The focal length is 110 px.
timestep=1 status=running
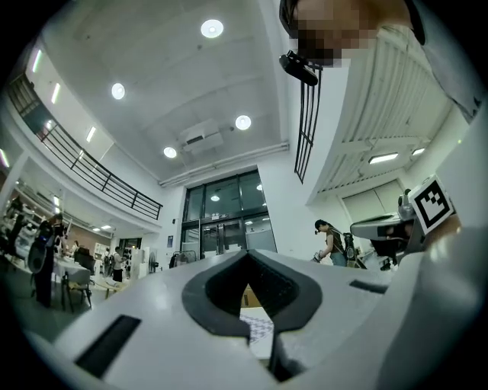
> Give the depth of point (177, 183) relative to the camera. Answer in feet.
roughly 18.4 feet
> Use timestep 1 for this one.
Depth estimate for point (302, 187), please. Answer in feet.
roughly 13.0 feet
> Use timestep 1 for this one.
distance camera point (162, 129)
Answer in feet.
roughly 11.9 feet
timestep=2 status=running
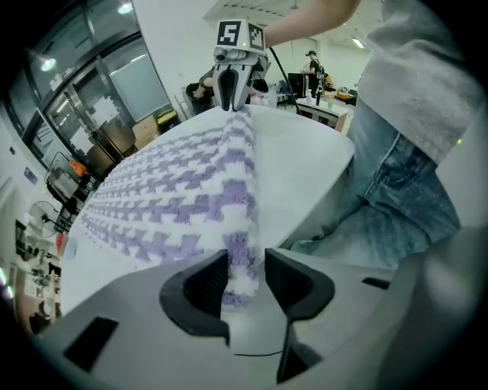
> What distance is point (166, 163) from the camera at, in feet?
roughly 0.8 feet
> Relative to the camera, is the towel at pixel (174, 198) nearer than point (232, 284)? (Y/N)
N
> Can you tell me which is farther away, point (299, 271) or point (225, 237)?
point (225, 237)
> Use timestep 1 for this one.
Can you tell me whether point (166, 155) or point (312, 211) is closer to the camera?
point (312, 211)
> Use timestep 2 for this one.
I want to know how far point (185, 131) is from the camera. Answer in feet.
roughly 1.1 feet
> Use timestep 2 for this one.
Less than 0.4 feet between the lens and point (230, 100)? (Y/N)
N
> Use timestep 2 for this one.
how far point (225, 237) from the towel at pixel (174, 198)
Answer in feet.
roughly 0.3 feet
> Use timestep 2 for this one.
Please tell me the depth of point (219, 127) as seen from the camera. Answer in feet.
roughly 1.0 feet
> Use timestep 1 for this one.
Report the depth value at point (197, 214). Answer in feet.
roughly 16.6 feet
